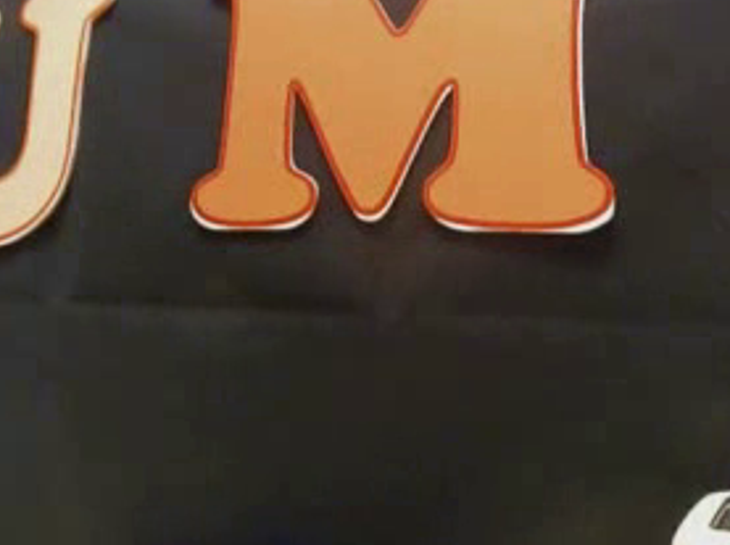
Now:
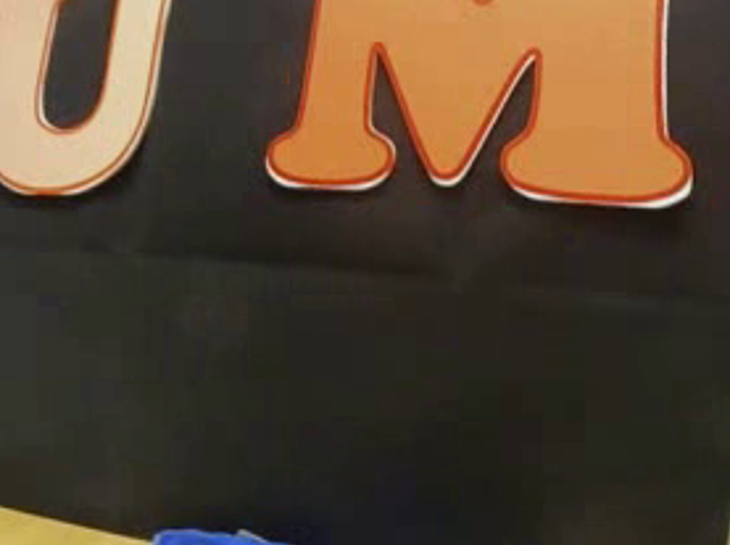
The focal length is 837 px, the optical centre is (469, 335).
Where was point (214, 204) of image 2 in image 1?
[141, 249]
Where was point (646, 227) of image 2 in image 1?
[572, 251]
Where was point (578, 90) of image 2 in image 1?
[496, 118]
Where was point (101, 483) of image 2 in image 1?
[49, 531]
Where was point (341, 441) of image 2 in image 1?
[282, 478]
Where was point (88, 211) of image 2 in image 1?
[18, 262]
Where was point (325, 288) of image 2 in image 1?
[255, 327]
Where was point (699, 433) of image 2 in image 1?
[637, 451]
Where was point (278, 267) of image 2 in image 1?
[207, 309]
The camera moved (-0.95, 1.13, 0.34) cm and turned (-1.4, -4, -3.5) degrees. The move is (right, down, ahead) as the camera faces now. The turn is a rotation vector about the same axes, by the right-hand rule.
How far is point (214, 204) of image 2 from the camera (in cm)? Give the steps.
Same point in image 1: (141, 249)
Lens distortion: too large to triangulate
Depth ≈ 71.0 cm
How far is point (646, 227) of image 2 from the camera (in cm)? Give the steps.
Same point in image 1: (572, 251)
Lens distortion: too large to triangulate
Depth ≈ 61.0 cm
